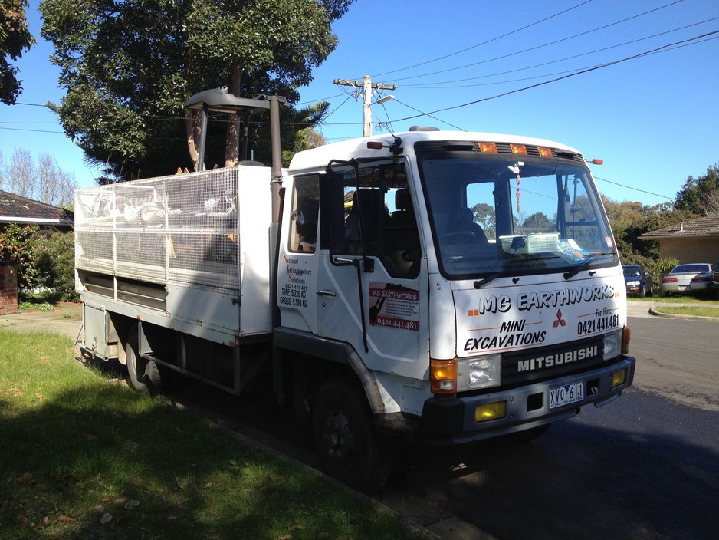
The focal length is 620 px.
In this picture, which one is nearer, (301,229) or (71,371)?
(301,229)

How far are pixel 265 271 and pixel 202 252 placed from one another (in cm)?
88

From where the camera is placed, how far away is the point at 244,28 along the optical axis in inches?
542

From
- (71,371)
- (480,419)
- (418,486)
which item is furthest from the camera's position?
(71,371)

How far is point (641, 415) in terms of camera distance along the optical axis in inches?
264

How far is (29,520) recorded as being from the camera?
388 centimetres

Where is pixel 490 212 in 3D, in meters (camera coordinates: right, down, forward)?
(0.94, -0.42, 4.46)

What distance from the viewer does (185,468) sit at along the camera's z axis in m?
4.82

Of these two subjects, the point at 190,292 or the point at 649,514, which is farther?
the point at 190,292

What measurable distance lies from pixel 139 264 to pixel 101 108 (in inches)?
374

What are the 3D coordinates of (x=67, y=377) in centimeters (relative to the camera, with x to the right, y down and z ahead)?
(-350, 129, 745)

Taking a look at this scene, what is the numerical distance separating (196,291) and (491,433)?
3410 mm

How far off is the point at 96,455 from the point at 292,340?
5.78 ft

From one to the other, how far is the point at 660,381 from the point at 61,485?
23.6 ft

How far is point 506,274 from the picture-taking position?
165 inches

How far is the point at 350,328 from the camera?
15.1 ft

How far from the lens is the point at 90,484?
14.5 ft

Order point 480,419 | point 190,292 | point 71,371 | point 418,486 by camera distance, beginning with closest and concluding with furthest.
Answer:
point 480,419
point 418,486
point 190,292
point 71,371

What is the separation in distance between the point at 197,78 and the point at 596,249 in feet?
40.1

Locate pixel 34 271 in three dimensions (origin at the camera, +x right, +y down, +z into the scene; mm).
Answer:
(-9318, 55, 17812)

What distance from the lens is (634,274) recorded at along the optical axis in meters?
24.9

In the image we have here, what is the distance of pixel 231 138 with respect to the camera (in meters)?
15.9

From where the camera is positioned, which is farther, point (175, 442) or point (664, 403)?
point (664, 403)
